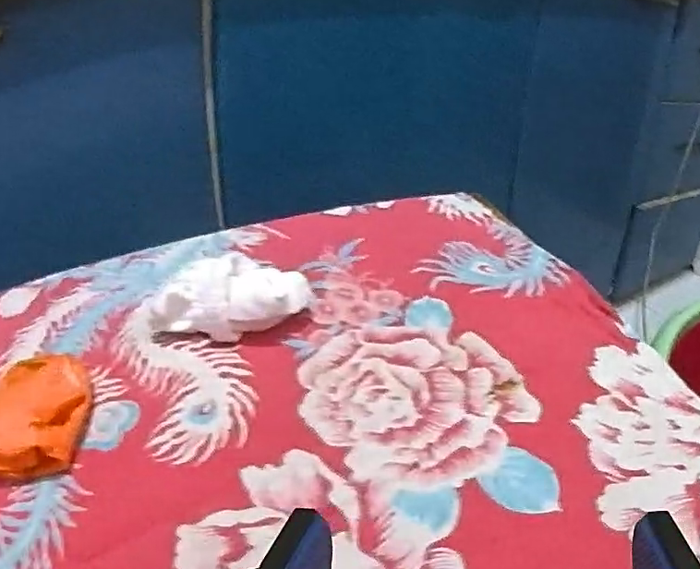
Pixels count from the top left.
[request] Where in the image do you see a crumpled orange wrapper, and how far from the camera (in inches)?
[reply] (16, 423), 9.3 inches
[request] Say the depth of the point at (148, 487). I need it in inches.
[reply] About 9.3 inches.
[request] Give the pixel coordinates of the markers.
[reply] I'd need a view that shows the markers, and this one doesn't.
